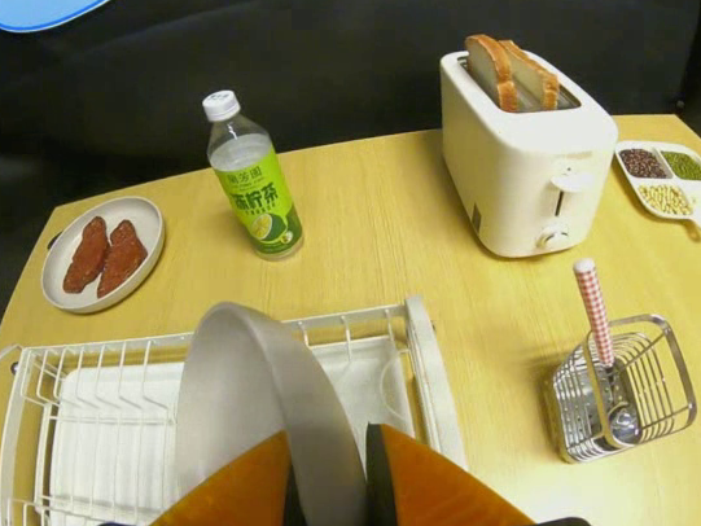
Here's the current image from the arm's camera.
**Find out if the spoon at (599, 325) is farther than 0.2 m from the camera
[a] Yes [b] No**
a

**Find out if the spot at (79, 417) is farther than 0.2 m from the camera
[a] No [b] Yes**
b

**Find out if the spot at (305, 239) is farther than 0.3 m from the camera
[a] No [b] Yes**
b

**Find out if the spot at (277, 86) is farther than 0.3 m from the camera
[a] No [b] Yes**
b

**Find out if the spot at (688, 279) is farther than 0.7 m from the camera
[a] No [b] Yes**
a

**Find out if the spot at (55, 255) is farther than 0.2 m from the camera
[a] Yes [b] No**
a

